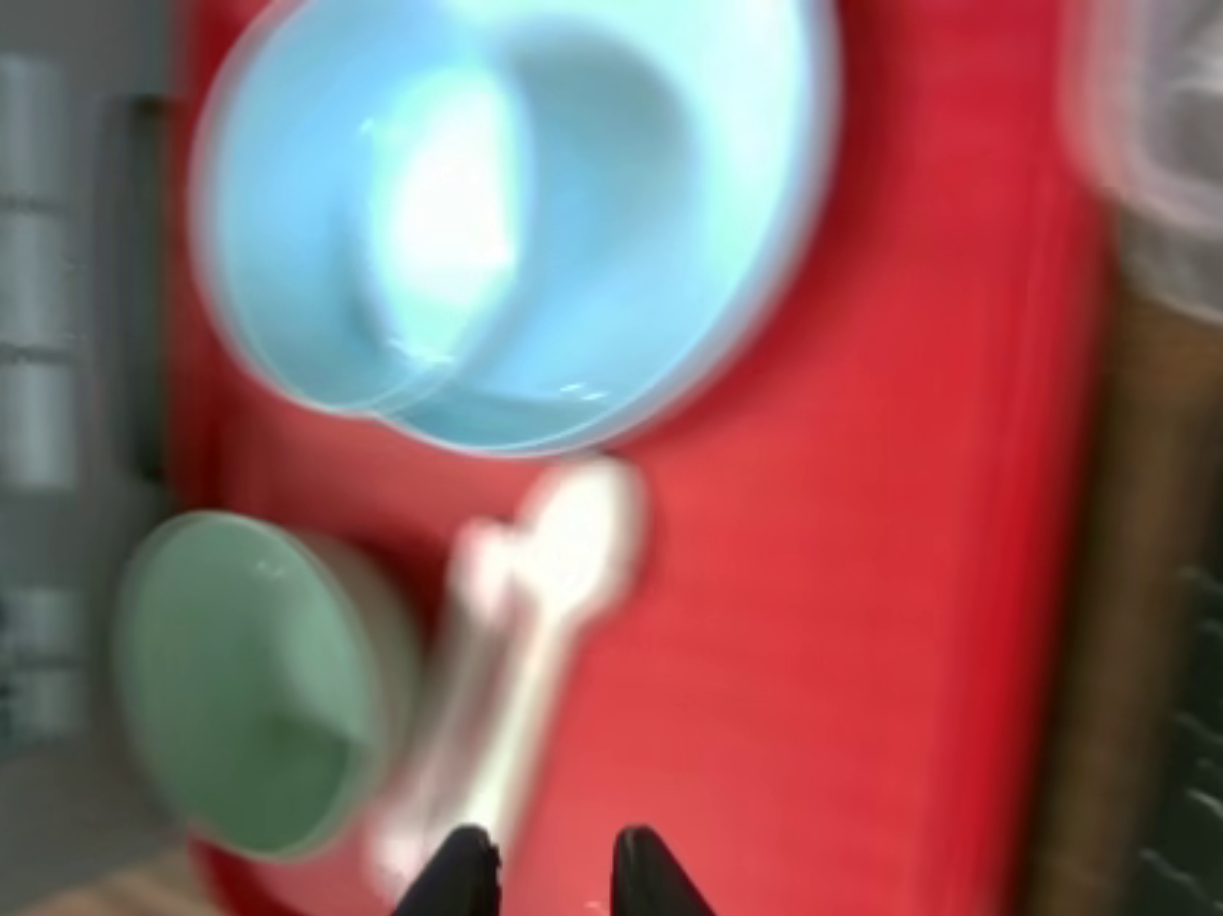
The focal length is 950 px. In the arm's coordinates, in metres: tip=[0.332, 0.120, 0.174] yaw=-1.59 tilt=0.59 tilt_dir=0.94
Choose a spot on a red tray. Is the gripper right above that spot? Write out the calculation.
Red tray: pixel (798, 719)
Spot straight below the gripper: (882, 591)
Gap right in the picture ≈ -0.021 m
Gap up in the picture ≈ -0.038 m
Picture right, in the arm's axes = (cos(yaw), sin(yaw)) = (cos(-1.59), sin(-1.59)) = (-0.019, -1.000)
Picture up, in the arm's axes = (-sin(yaw), cos(yaw)) = (1.000, -0.019)
Move = gap right * picture right + gap up * picture up = -0.021 * (-0.019, -1.000) + (-0.038) * (1.000, -0.019) = (-0.038, 0.022) m
Target = tip + move = (0.332, 0.120) + (-0.038, 0.022) = (0.294, 0.142) m
Distance to move = sqrt((-0.038)^2 + 0.022^2) = 0.044 m
Lined up (within 0.02 m)? 0.044 >= 0.02, so no
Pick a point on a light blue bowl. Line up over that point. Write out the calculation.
Light blue bowl: pixel (363, 176)
Spot straight below the gripper: (882, 591)
Gap right in the picture ≈ -0.171 m
Gap up in the picture ≈ 0.127 m
Picture right, in the arm's axes = (cos(yaw), sin(yaw)) = (cos(-1.59), sin(-1.59)) = (-0.019, -1.000)
Picture up, in the arm's axes = (-sin(yaw), cos(yaw)) = (1.000, -0.019)
Move = gap right * picture right + gap up * picture up = -0.171 * (-0.019, -1.000) + 0.127 * (1.000, -0.019) = (0.130, 0.169) m
Target = tip + move = (0.332, 0.120) + (0.130, 0.169) = (0.462, 0.289) m
Distance to move = sqrt(0.130^2 + 0.169^2) = 0.213 m
Lined up before the move (within 0.02 m)? 0.213 >= 0.02, so no
